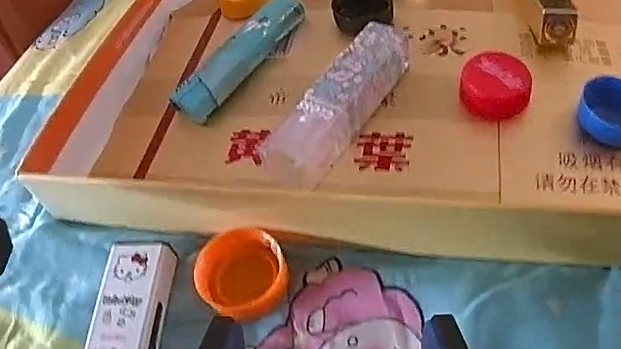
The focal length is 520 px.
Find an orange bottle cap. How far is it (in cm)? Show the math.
Pixel: (241, 274)
Edges: (209, 305), (275, 240)
Span in pixels = √((275 - 209)² + (305 - 240)²) = 93 px
Real span ≈ 3.1 cm
Distance = focal length × real span / span in pixels = 520 × 3.1 / 93 = 17.3 cm
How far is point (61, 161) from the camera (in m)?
0.205
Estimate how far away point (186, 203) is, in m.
0.167
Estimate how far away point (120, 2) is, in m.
0.322
